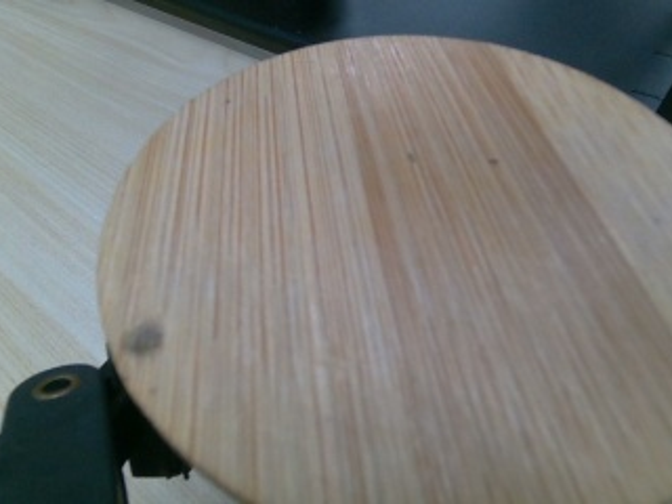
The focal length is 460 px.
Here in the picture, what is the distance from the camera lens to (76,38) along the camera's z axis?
0.255 metres

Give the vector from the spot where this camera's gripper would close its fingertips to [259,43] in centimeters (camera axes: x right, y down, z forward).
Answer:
(-5.3, -11.4, 12.3)

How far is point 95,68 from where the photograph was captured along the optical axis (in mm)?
235

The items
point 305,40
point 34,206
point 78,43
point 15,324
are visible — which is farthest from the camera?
point 78,43

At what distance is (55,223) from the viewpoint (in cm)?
16.8

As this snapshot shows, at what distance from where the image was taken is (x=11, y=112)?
0.213 meters

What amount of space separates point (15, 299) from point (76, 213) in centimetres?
3.8

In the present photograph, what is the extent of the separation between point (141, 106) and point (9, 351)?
0.122 meters

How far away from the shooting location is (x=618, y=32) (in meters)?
0.222

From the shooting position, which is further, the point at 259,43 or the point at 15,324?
the point at 259,43

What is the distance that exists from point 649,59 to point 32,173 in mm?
275

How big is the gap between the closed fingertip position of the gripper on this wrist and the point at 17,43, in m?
0.264

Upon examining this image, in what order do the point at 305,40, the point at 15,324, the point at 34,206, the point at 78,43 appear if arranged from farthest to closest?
the point at 78,43 > the point at 305,40 > the point at 34,206 > the point at 15,324

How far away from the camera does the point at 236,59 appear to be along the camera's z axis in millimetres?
236

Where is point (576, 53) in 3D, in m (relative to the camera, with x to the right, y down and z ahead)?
(0.115, -0.095, 0.211)

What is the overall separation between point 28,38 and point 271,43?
5.55 inches

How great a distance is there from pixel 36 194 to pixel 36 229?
0.066 ft

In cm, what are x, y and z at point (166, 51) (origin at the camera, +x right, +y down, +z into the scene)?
(-8.9, -10.5, 24.3)

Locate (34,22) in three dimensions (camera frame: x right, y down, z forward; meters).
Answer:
(-0.174, -0.133, 0.269)

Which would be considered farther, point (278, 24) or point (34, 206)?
point (278, 24)

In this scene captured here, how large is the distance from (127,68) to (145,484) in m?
0.204

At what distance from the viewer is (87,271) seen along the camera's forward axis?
0.506 ft

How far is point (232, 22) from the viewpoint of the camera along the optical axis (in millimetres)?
237

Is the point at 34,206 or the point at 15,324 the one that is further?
the point at 34,206

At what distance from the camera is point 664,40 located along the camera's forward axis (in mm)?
215
